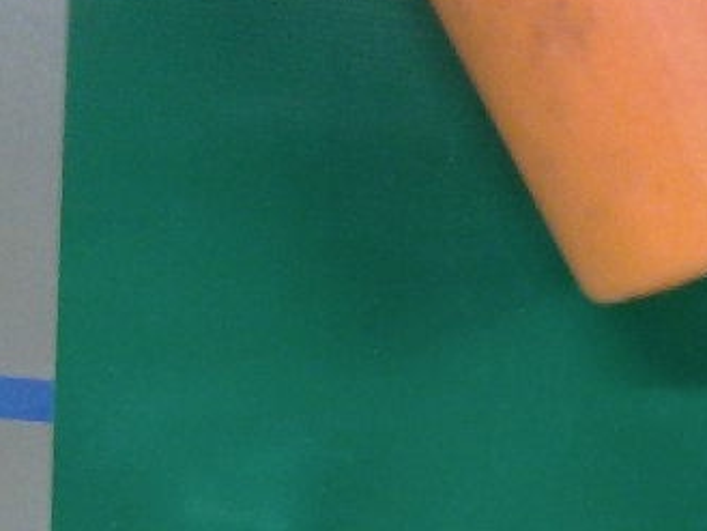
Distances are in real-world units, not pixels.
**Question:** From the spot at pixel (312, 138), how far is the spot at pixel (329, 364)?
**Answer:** around 3.3cm

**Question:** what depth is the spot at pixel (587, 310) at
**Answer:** around 14.3cm

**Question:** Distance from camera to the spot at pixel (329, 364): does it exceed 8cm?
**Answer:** yep

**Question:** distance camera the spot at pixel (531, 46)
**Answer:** around 12.3cm

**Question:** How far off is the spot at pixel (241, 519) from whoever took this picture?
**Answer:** around 15.4cm

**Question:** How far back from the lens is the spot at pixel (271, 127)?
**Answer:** around 14.7cm

